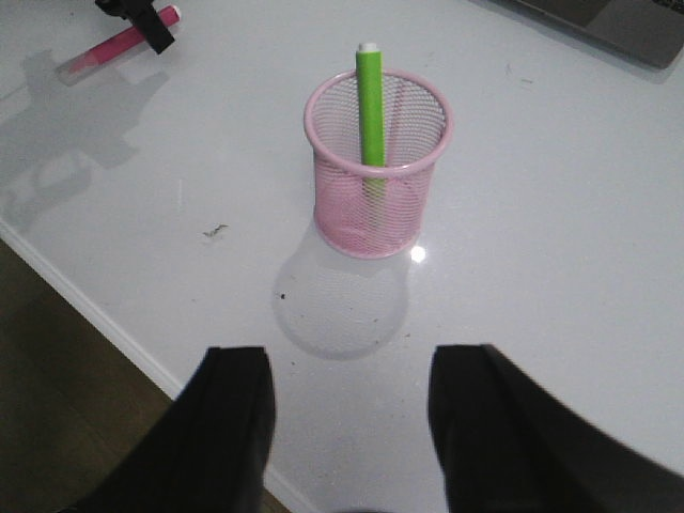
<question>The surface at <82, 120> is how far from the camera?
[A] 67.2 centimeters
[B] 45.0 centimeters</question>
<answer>B</answer>
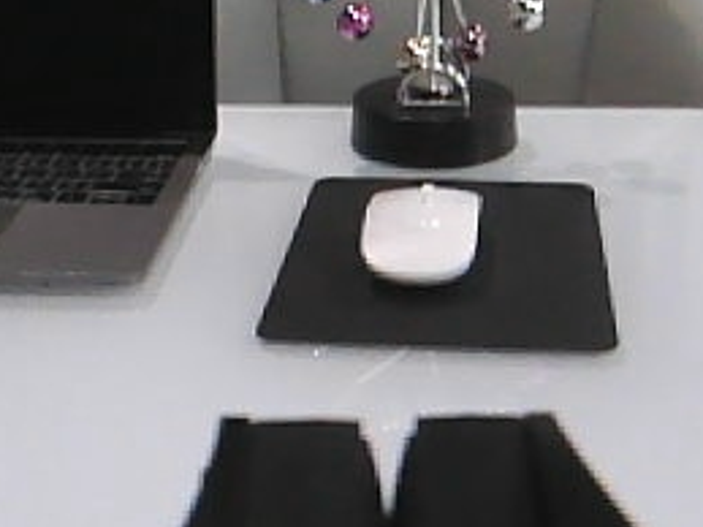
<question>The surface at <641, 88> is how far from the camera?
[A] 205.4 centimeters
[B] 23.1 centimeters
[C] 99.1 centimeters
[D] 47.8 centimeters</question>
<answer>C</answer>
